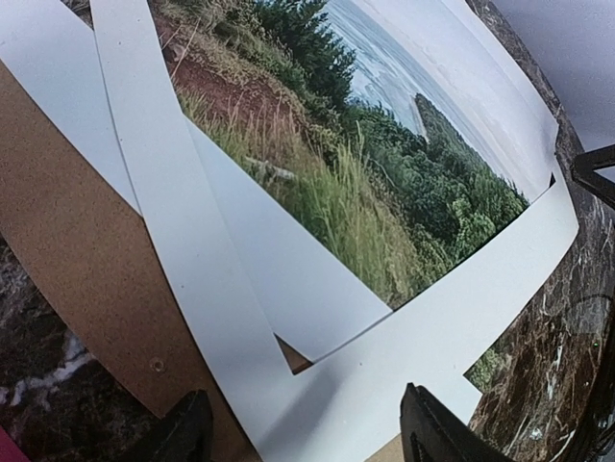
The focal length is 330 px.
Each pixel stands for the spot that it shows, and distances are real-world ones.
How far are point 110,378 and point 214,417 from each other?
0.037 metres

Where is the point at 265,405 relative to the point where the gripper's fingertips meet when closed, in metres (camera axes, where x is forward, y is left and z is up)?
(0.011, 0.014, -0.006)

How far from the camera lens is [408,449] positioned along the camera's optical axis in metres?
0.082

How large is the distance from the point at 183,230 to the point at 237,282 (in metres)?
0.025

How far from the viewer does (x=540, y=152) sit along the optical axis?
0.690 ft

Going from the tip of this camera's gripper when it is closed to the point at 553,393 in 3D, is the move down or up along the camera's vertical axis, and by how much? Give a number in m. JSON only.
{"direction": "down", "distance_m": 0.071}

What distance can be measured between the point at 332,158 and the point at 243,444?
0.373 ft

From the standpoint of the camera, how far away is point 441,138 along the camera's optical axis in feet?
0.531

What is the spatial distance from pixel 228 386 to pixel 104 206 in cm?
7.2

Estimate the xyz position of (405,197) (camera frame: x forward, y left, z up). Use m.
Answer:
(0.143, -0.048, 0.015)

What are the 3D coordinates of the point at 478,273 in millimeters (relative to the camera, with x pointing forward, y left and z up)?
(155, -93, -22)

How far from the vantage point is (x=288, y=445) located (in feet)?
0.338

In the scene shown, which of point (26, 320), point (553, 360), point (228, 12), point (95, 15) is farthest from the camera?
point (553, 360)

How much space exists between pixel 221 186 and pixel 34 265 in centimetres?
7.0

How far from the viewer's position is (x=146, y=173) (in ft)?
0.333

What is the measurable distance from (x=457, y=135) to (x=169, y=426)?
0.189m

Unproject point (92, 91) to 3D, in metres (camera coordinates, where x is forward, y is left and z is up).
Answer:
(0.097, 0.076, 0.051)

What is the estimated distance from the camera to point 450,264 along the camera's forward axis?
0.147m

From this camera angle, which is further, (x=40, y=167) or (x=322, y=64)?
(x=322, y=64)

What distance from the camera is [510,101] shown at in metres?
0.208

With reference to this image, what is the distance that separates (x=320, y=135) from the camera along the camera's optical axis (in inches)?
5.17

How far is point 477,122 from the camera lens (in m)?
0.180

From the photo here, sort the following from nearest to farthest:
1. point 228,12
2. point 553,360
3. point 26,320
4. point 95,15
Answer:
1. point 26,320
2. point 95,15
3. point 228,12
4. point 553,360

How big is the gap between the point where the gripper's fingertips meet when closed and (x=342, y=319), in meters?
0.038

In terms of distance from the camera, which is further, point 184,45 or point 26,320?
point 184,45

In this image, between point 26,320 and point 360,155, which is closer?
point 26,320

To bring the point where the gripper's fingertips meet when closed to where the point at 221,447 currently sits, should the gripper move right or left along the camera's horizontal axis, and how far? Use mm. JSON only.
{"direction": "left", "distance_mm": 29}
